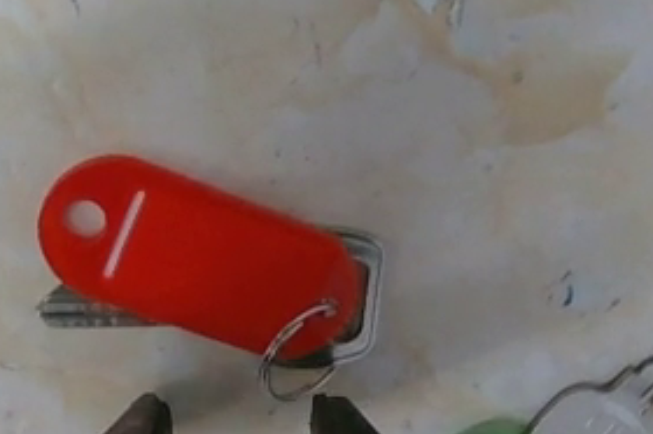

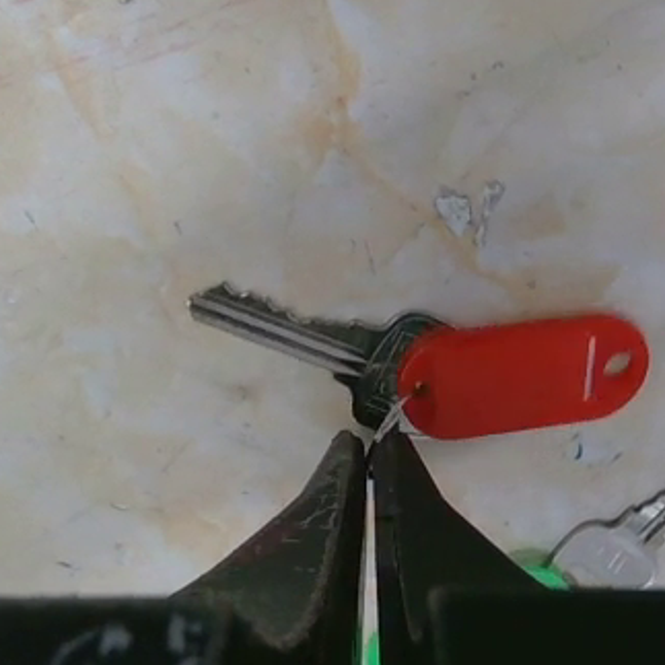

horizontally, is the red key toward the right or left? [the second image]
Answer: right
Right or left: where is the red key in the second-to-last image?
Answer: left
